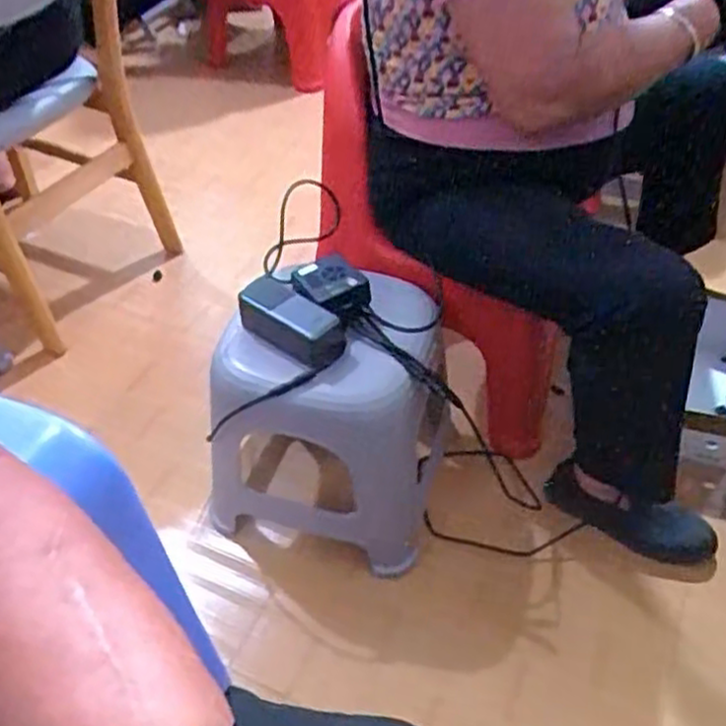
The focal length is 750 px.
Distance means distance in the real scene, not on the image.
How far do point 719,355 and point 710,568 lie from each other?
0.446 m

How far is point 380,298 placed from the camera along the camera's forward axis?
40.25 inches

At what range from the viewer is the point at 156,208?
183.0 centimetres

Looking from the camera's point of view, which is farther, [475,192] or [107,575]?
[475,192]

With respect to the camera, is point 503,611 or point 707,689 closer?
point 707,689

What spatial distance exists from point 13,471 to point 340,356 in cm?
65.4

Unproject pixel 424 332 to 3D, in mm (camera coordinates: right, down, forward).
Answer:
(80, -39, 971)

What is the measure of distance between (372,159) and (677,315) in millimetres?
505

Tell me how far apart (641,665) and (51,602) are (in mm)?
894

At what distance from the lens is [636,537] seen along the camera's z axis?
1.074 m

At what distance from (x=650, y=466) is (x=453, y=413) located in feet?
0.972

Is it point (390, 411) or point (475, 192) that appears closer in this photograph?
point (390, 411)

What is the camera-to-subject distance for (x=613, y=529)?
1088 mm

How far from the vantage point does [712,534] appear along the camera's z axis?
105.9cm

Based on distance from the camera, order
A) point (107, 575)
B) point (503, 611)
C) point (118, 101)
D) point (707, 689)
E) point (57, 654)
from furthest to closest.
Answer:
point (118, 101) → point (503, 611) → point (707, 689) → point (107, 575) → point (57, 654)

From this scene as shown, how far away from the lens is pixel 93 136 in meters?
2.157

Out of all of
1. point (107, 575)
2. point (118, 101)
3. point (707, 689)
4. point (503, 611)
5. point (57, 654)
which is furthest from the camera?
point (118, 101)

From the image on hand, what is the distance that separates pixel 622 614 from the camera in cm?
101.1

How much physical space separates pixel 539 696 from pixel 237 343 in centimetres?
59.4

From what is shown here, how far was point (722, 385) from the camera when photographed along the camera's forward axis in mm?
1288

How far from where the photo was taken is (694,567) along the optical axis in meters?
1.036

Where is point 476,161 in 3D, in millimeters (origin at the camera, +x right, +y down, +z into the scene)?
(151, -267, 991)

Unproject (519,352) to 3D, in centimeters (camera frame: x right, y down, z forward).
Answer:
(23.3, -1.5, 111.6)
